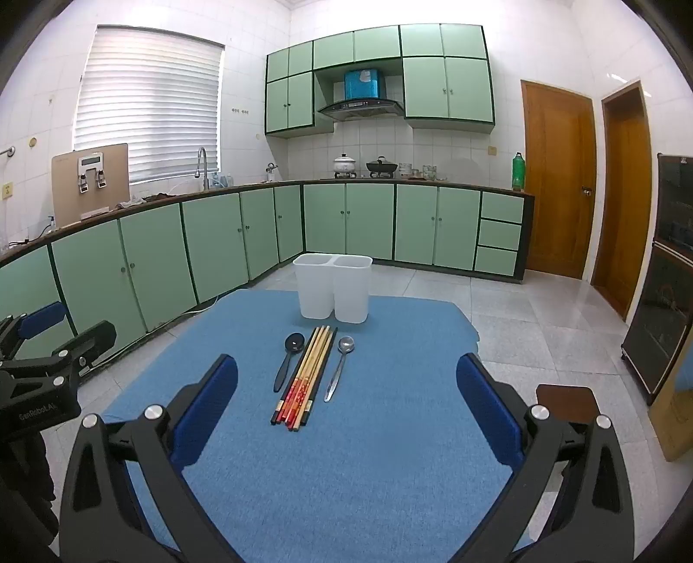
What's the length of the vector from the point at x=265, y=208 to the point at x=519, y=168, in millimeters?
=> 2120 mm.
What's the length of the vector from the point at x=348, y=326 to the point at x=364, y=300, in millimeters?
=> 61 mm.
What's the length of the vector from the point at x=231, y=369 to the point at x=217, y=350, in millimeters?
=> 400 mm.
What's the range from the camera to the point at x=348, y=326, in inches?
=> 20.4 in.
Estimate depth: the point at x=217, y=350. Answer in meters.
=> 0.438 m.
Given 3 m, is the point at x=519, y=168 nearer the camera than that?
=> Yes.
